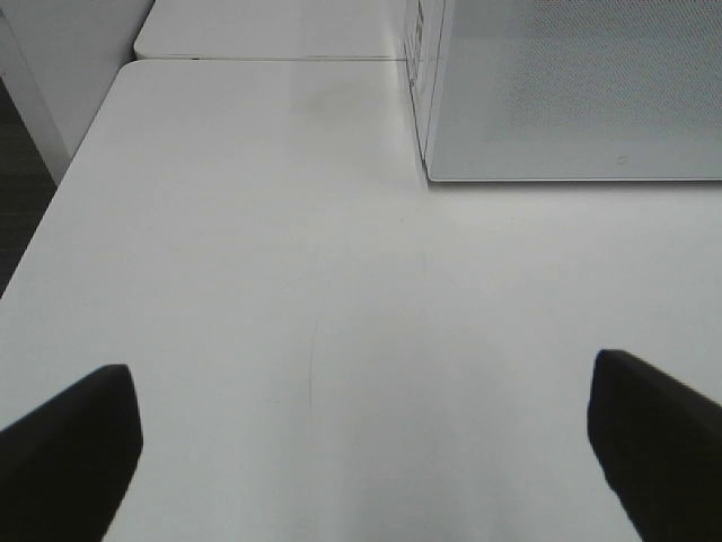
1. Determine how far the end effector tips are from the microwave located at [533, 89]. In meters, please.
0.395 metres
